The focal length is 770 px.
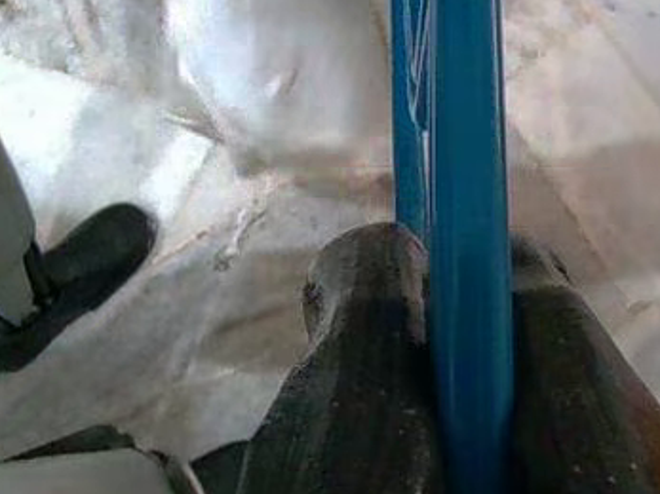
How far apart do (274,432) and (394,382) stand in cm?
1.1

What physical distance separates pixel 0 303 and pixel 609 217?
54.7 cm

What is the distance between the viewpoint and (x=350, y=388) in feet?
0.21

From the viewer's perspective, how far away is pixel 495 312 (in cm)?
6.3

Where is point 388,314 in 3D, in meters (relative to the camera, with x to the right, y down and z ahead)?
(0.006, 0.007, 0.073)

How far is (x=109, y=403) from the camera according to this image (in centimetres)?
71.6

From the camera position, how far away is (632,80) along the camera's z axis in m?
0.78

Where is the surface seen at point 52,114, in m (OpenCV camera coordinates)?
(-0.267, -0.128, 0.792)

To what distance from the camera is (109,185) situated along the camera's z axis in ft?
2.52

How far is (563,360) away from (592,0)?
833mm

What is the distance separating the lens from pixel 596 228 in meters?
0.73

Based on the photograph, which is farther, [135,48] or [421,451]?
[135,48]

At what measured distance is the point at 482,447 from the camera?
0.201 ft

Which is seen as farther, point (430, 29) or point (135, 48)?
point (135, 48)

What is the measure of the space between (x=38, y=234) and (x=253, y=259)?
202 millimetres

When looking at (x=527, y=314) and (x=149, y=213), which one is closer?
(x=527, y=314)

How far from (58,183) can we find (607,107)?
550 mm

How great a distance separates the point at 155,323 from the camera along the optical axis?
73.1 cm

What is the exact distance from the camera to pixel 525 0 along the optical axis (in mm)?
808

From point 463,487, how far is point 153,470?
0.36 metres

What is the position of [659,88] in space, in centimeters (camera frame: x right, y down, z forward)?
(34.6, -16.7, 77.2)
